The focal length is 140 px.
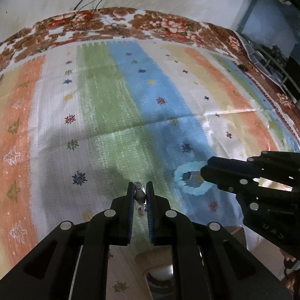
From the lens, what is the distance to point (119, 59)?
13.58 inches

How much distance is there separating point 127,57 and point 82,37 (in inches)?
10.80

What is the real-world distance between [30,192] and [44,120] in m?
0.137

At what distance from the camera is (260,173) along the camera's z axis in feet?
0.347

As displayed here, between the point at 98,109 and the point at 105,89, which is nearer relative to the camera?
the point at 98,109

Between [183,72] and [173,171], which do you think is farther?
[183,72]

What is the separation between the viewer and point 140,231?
0.178 metres

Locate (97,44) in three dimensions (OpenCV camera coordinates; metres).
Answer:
(-0.178, -0.380, 0.376)

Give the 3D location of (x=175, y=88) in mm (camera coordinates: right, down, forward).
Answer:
(65, -151, 327)

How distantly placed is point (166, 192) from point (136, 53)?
0.421 m

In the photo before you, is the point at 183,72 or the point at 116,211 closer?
the point at 116,211

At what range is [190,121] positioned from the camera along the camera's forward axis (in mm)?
288

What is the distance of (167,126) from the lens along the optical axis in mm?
267

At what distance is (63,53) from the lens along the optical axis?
1.053 feet

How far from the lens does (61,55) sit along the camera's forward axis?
0.315m

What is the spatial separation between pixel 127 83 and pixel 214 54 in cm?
62.6

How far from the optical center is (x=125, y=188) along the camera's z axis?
0.201 meters
